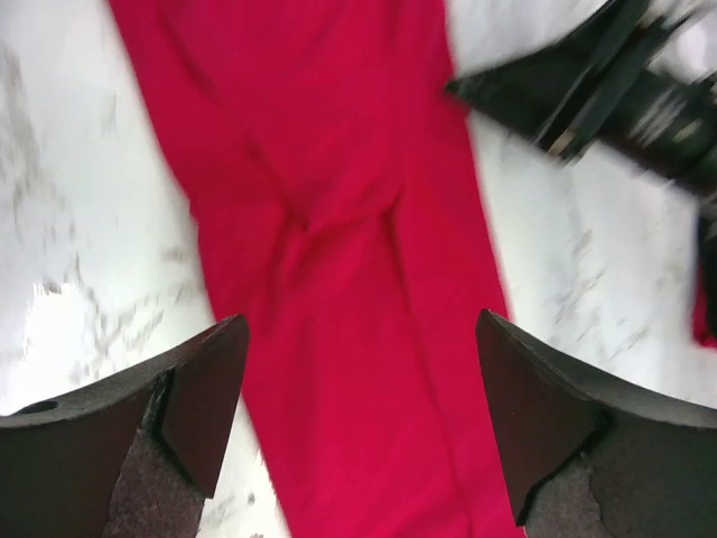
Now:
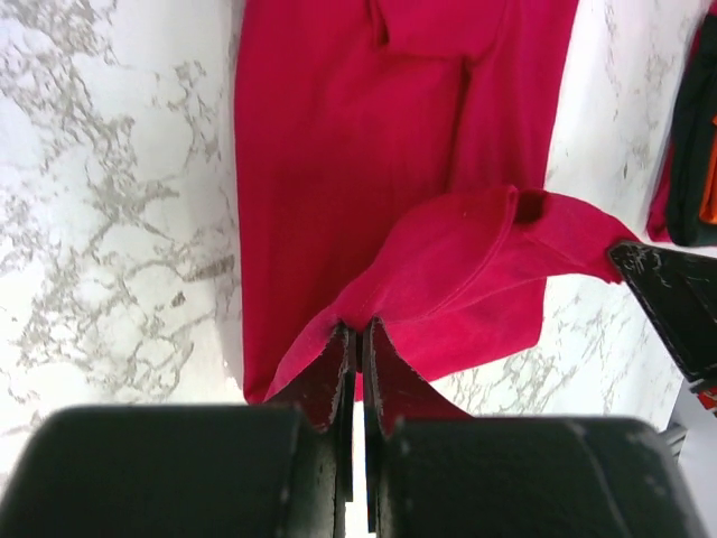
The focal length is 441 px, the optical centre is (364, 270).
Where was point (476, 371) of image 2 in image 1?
hidden
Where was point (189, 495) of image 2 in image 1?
on the gripper
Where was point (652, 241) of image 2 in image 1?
[702, 347]
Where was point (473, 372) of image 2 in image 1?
hidden
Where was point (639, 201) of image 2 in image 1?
[682, 309]
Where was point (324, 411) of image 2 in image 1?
on the gripper
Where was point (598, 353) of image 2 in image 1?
hidden
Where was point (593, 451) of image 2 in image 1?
on the gripper
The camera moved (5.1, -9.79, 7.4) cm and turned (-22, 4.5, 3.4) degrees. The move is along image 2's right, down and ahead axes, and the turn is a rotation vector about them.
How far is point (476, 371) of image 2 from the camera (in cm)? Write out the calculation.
Match in image 1: hidden, so can't triangulate
Estimated depth ≈ 35.3 cm
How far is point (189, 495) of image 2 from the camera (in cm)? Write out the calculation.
Match in image 1: it moves with the camera, so can't triangulate
Estimated depth ≈ 3.0 cm
